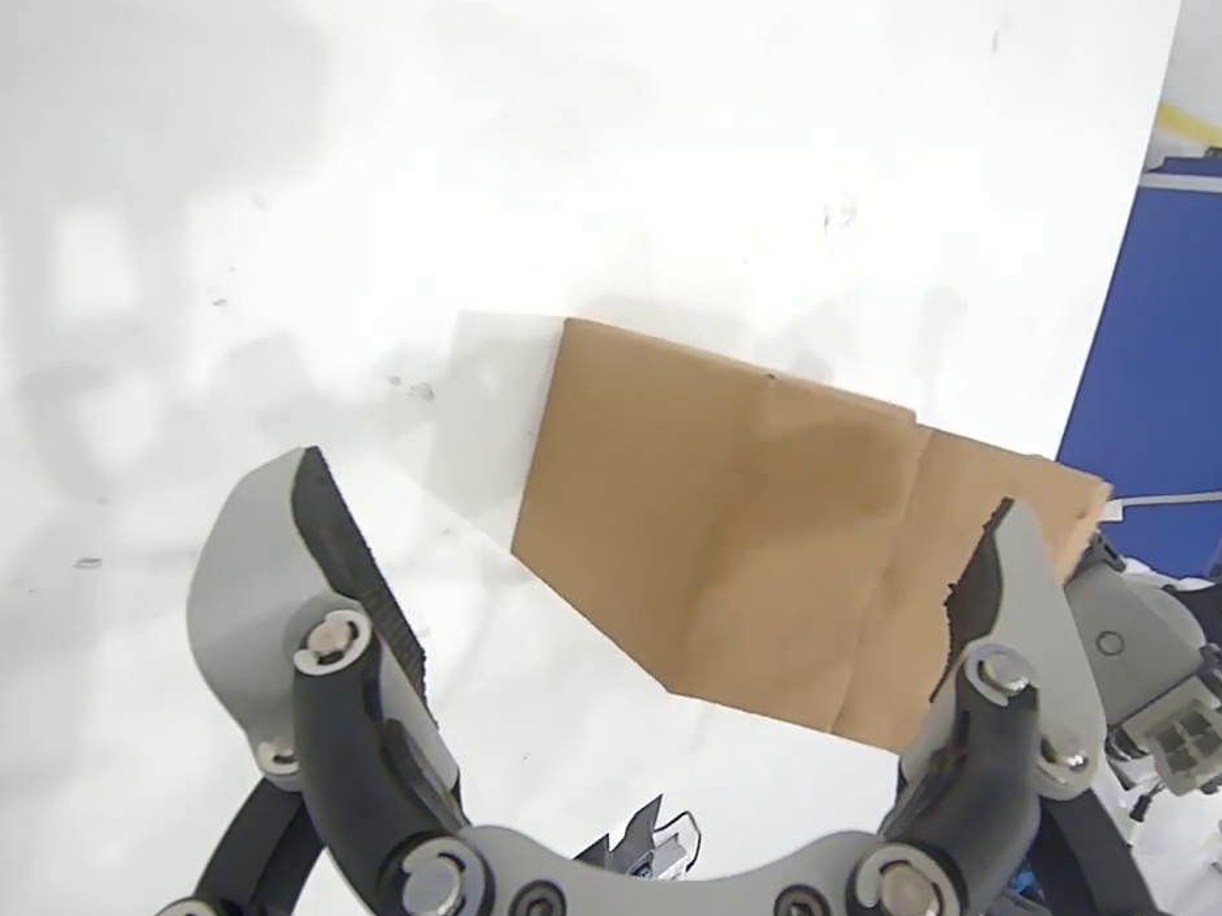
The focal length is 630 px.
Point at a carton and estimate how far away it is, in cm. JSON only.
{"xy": [753, 544], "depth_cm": 15.0}
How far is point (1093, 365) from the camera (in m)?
1.001
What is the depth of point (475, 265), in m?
0.166
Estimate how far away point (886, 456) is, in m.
0.145
